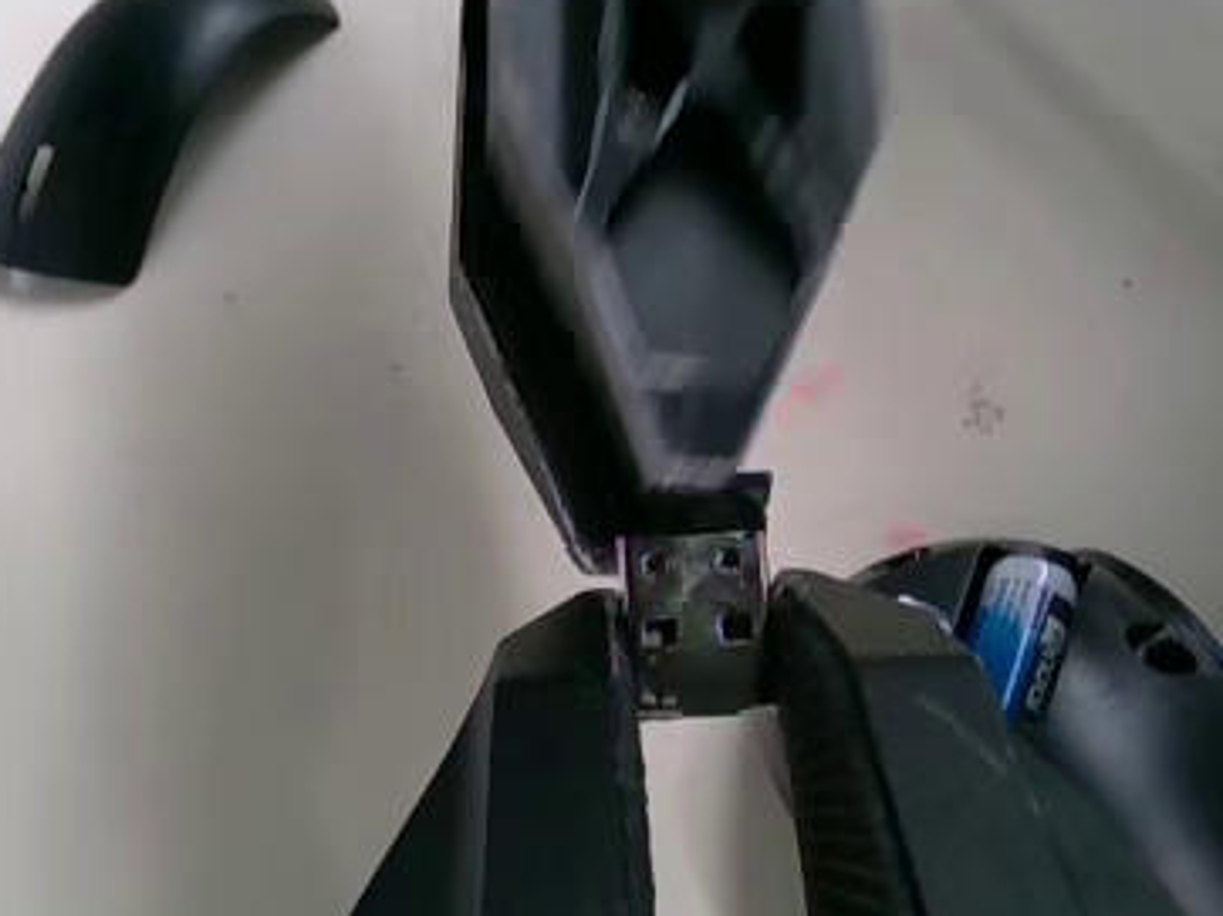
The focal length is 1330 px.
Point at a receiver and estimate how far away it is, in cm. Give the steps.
Position in the image: (701, 610)
Edge pixels: (694, 535), (694, 714)
Span in the image = 714 - 535 = 179 px
Physical span ≈ 1.3 cm
Depth = focal length * physical span / span in the image = 1330 * 1.3 / 179 = 9.7 cm
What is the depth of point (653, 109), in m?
0.085
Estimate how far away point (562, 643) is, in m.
0.090
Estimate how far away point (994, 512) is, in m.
0.216
